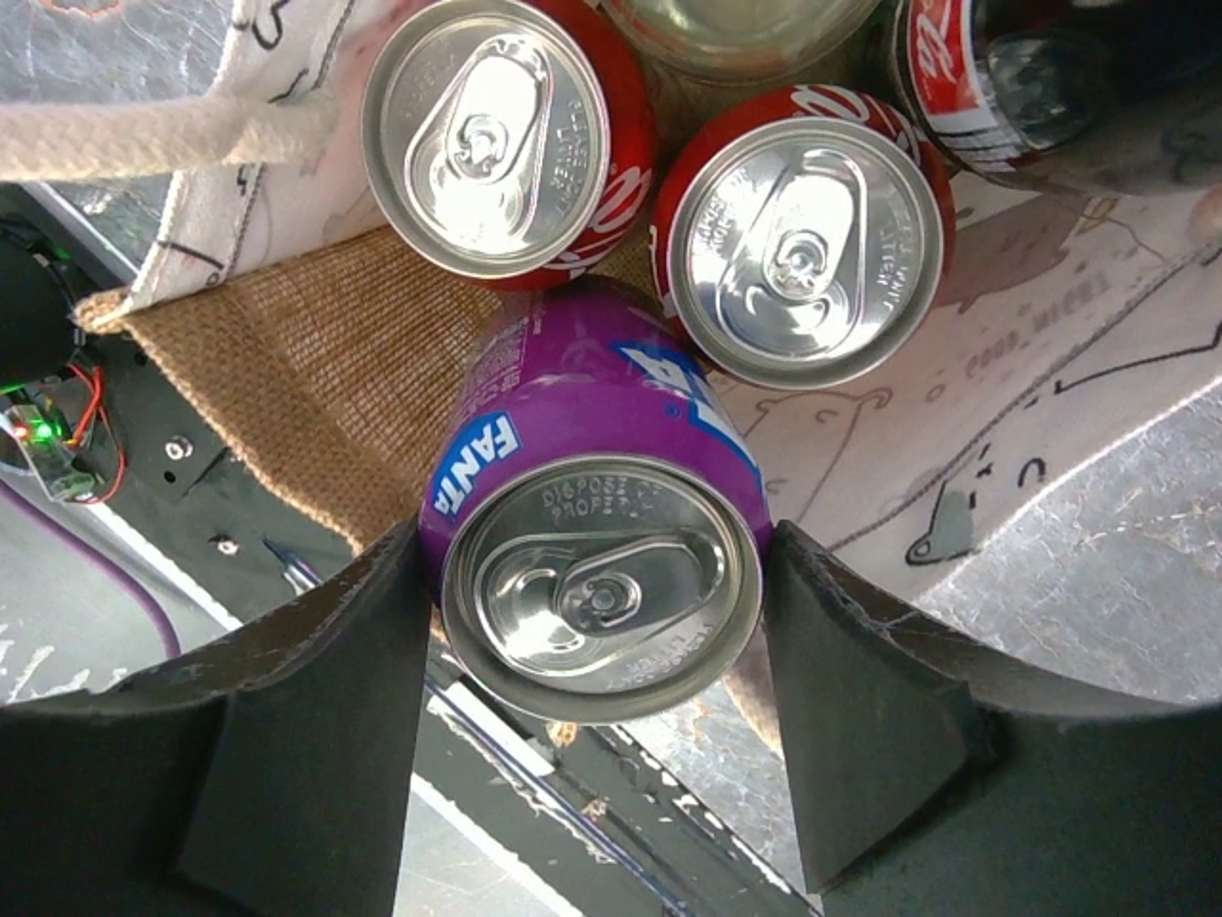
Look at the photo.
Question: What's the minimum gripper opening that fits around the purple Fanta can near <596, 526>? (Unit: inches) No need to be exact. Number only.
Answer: 2

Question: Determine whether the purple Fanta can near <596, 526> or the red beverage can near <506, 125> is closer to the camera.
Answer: purple Fanta can

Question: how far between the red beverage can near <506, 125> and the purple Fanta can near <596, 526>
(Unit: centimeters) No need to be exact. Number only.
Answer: 9

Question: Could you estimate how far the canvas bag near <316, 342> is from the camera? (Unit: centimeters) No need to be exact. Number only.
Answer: 17

